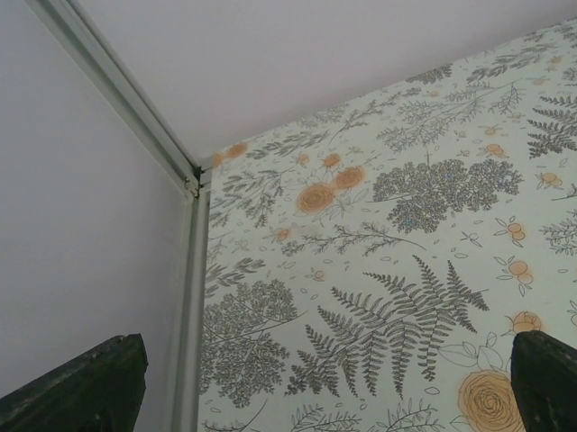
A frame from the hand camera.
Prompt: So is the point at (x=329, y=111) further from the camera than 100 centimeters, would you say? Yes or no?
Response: No

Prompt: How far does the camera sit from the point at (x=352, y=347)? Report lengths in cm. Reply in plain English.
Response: Maybe 28.3 centimeters.

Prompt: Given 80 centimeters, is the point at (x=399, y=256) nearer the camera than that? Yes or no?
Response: Yes

